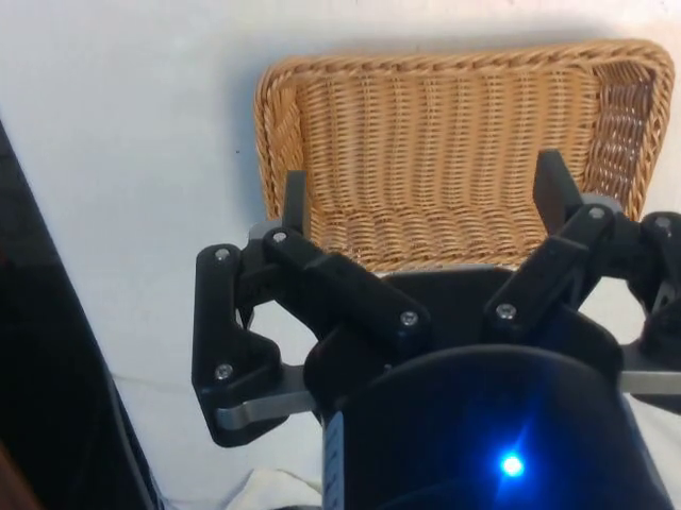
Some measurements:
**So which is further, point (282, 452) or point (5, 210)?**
Point (5, 210)

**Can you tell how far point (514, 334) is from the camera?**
About 13.0cm

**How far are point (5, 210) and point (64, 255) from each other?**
About 103.2cm

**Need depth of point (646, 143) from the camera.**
About 48.7cm

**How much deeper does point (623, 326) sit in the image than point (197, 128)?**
About 17.6cm

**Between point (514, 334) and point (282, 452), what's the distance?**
About 75.9cm

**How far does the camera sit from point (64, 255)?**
About 61.2cm

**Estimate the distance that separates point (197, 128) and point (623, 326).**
About 48.9cm

